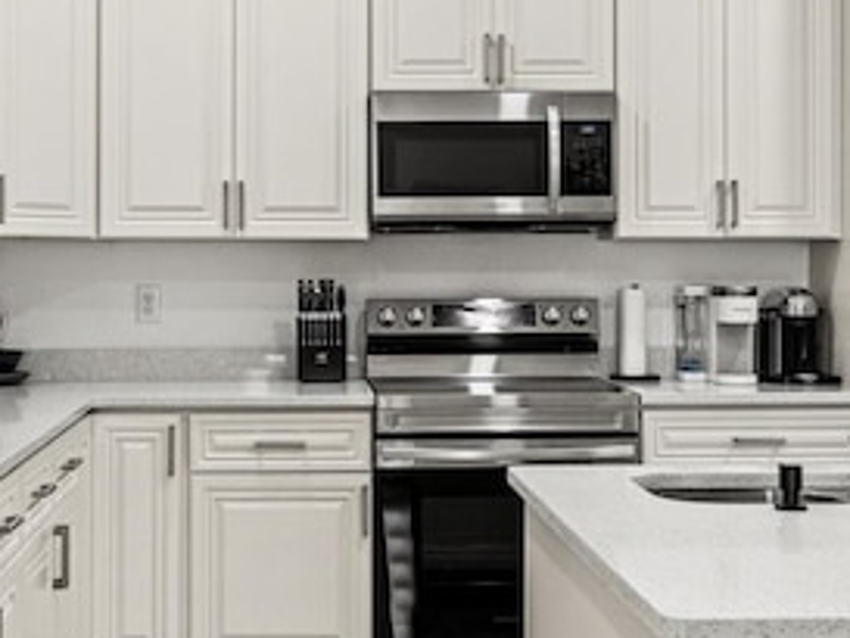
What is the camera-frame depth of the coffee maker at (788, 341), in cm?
463.3
